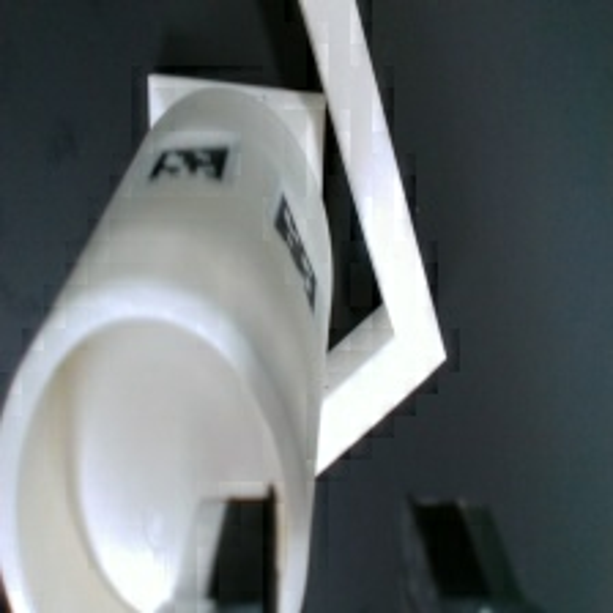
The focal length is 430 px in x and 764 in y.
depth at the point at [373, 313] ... 24.7 centimetres.
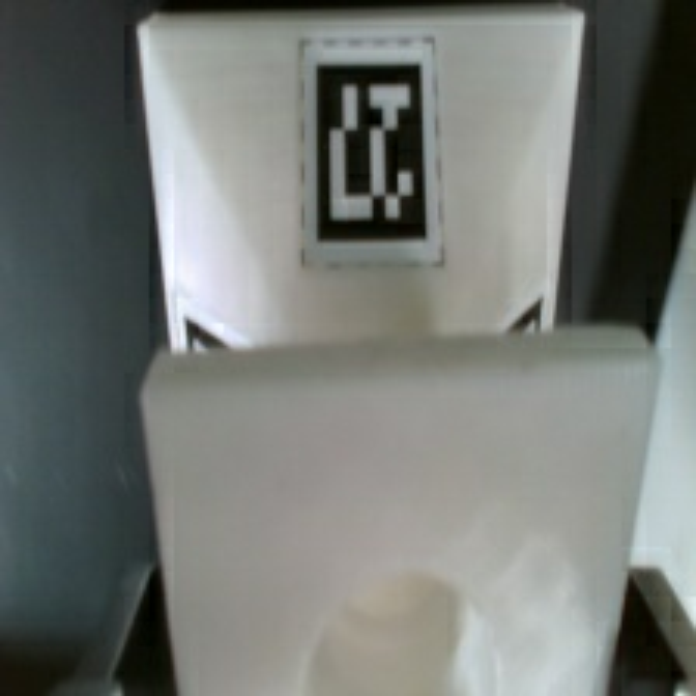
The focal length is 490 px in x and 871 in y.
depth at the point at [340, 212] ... 10.4 centimetres.
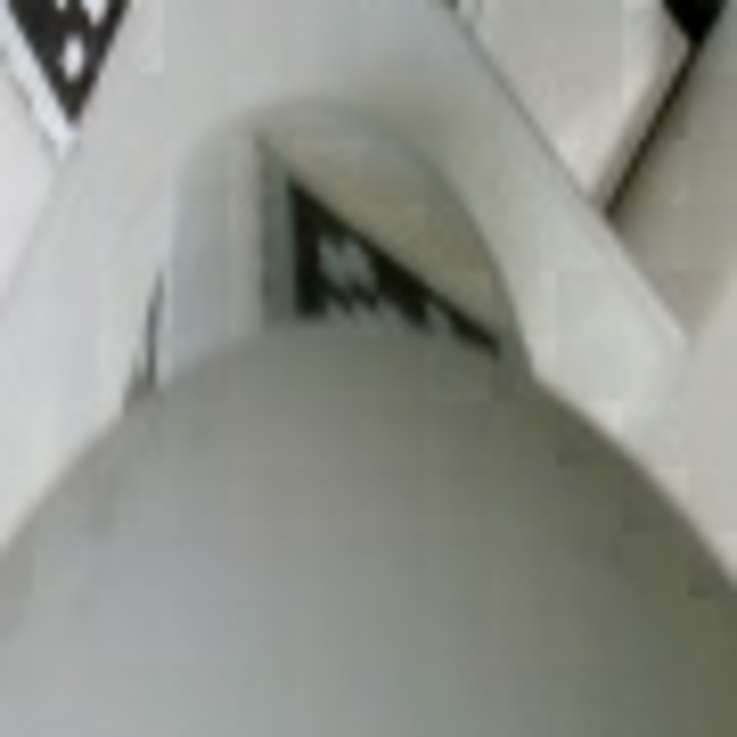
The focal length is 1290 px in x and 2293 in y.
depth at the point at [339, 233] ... 11.4 centimetres.
